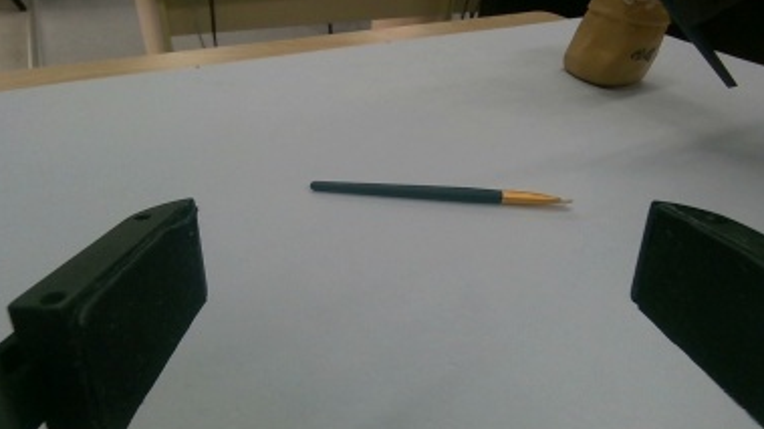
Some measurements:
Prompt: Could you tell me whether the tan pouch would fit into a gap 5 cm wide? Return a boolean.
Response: false

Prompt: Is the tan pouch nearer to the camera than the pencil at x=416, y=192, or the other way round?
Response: pencil

